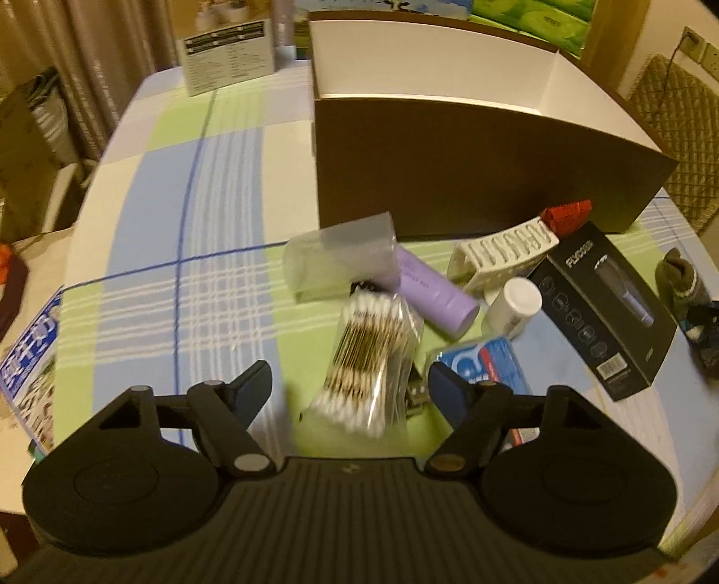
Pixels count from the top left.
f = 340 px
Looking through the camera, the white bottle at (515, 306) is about 17 centimeters away.
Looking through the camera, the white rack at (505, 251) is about 19 centimeters away.
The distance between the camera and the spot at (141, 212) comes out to 25 centimeters.
